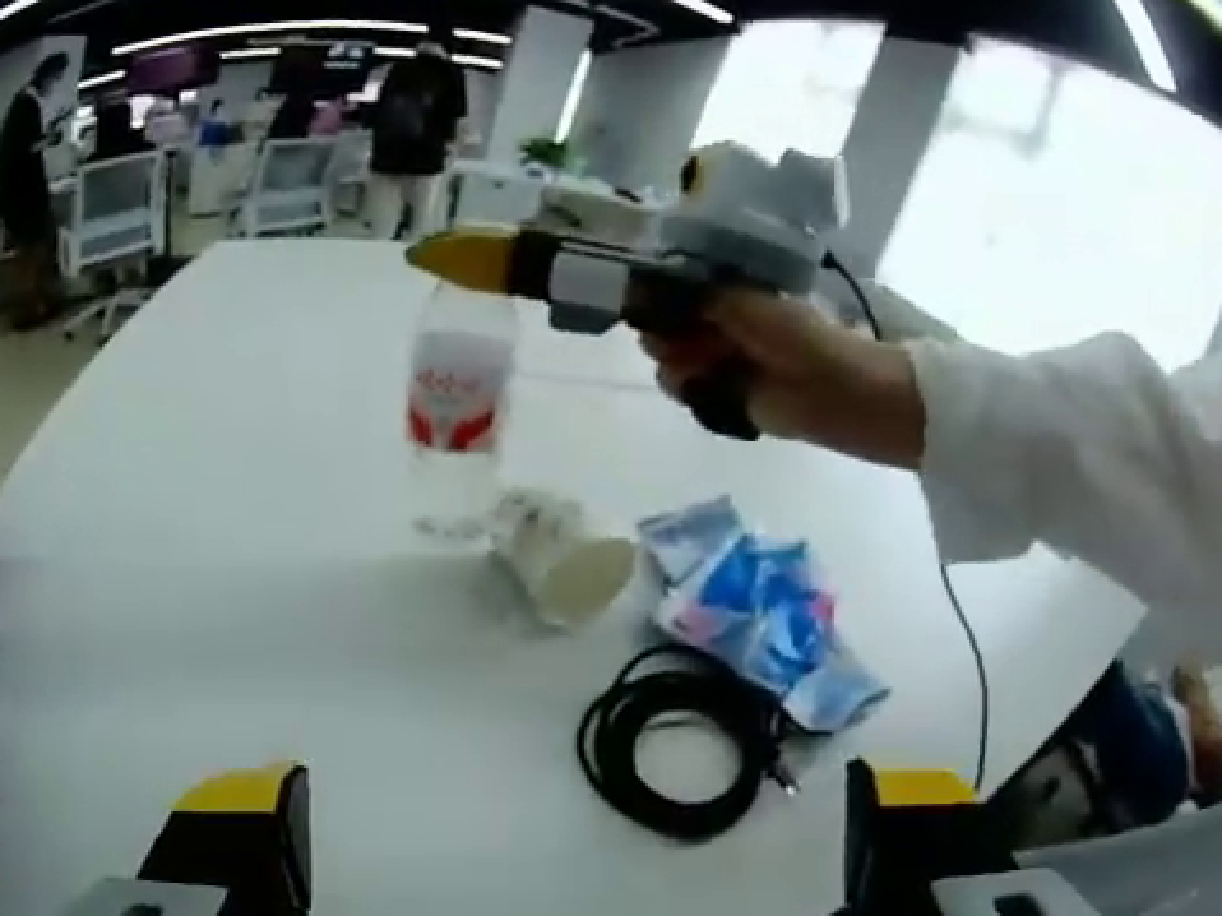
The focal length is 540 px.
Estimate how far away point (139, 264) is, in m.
2.027
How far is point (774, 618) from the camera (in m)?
0.360
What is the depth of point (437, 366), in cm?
24.5
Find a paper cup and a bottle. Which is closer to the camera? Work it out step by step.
Paper cup: pixel (572, 572), depth: about 31.1 cm
Bottle: pixel (465, 343), depth: about 23.8 cm
Comparison: 23.8 < 31.1
Closer: bottle
